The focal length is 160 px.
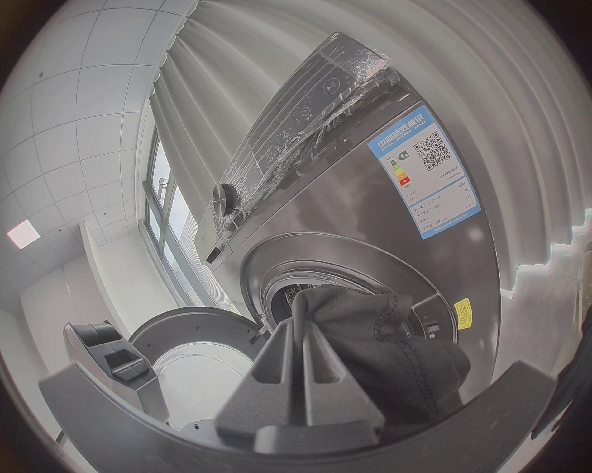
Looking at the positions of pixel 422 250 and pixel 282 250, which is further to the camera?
pixel 282 250

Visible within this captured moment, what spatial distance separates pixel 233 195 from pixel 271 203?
0.081 m

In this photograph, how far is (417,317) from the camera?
0.175m

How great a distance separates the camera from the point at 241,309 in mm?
454

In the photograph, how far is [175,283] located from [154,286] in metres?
0.494

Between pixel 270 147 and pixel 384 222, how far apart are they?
6.27 inches

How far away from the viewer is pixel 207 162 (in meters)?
0.850

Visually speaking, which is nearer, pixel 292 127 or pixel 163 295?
pixel 292 127

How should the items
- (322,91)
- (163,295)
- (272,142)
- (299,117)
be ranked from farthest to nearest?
(163,295) > (272,142) > (299,117) > (322,91)

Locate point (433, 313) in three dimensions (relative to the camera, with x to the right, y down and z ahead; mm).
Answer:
(178, 100, 157)

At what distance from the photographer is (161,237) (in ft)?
8.575

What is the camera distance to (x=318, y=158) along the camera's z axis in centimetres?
16.1

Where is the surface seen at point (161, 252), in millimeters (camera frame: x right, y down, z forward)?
(-3004, 370, 2970)

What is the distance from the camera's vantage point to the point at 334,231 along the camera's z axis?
0.623 ft

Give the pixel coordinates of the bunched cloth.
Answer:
[384, 358]

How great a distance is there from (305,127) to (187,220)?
2244 mm

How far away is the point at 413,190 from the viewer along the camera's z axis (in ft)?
0.415

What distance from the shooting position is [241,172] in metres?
0.230
